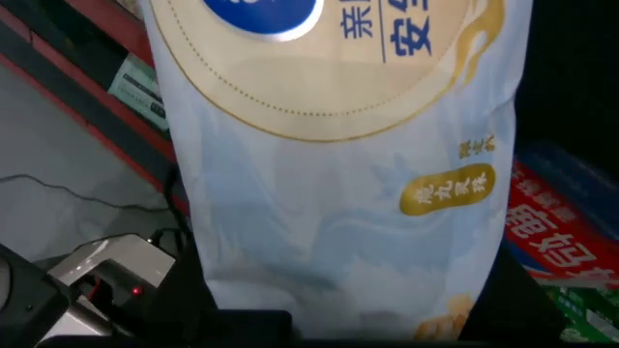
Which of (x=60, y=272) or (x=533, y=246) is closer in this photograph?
(x=533, y=246)

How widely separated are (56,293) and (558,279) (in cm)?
46.1

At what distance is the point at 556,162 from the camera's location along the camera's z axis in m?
0.22

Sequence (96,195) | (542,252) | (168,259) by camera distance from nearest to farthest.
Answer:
(542,252), (168,259), (96,195)

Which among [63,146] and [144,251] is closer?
[144,251]

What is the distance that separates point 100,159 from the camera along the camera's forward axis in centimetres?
121.5

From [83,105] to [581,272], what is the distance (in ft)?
4.57

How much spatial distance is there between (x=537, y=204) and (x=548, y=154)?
0.146 feet

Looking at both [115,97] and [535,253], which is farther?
[115,97]

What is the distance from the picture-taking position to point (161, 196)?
120.1 cm

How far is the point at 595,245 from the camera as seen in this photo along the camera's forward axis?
0.23 metres

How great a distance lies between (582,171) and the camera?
8.30 inches

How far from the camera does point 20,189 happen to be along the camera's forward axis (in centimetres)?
116.0

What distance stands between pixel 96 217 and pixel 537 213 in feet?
4.33

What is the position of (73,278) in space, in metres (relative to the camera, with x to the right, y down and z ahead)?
(-0.633, 0.283, 0.869)

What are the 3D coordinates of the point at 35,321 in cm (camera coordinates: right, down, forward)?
(-25.4, 13.7, 30.0)

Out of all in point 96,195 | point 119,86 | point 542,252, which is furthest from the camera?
point 96,195

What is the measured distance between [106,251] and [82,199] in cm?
39.1

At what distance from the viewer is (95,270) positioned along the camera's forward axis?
89.2 centimetres

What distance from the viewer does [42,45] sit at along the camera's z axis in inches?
30.73

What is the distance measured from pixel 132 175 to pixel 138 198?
0.314ft

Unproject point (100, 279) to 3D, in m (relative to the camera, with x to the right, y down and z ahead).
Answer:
(-0.572, 0.290, 0.883)

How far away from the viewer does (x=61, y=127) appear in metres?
1.23
